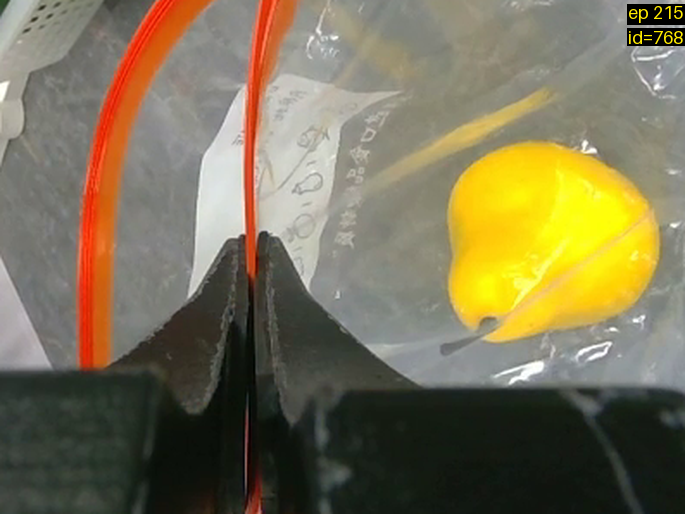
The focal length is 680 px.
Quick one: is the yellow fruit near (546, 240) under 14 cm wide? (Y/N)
Y

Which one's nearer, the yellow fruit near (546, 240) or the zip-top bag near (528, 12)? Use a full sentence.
In the comparison between the yellow fruit near (546, 240) and the zip-top bag near (528, 12), the closer to the camera is the yellow fruit.

